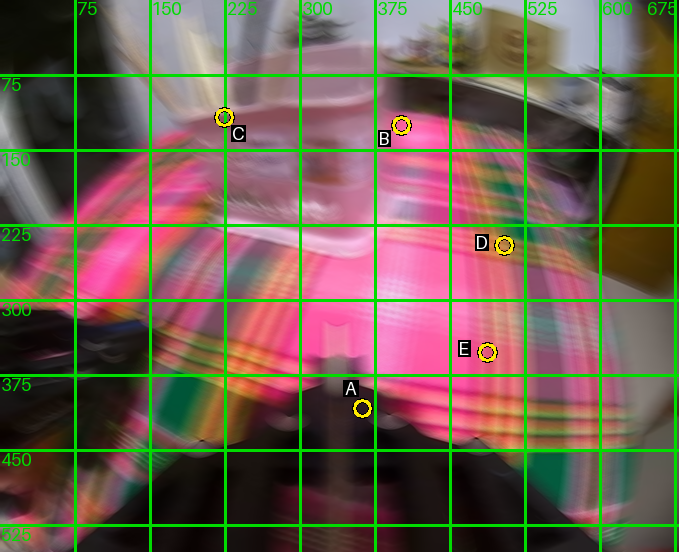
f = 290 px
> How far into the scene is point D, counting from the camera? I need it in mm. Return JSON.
{"answer_mm": 197}
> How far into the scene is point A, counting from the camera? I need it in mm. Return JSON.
{"answer_mm": 84}
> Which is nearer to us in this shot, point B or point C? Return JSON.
{"answer": "point C"}
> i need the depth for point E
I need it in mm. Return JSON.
{"answer_mm": 141}
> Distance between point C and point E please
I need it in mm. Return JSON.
{"answer_mm": 214}
